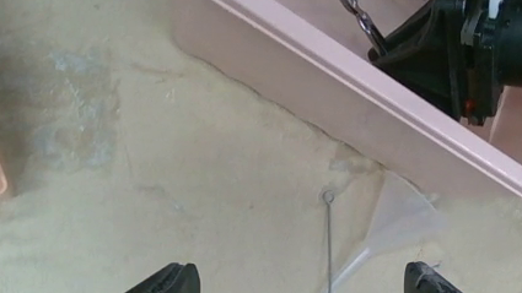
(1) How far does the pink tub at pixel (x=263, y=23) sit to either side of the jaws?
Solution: 2.1 cm left
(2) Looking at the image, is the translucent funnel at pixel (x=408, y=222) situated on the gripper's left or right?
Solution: right
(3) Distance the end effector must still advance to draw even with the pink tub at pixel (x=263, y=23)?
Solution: 13.2 cm
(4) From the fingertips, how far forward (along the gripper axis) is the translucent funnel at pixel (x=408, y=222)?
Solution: 18.7 cm
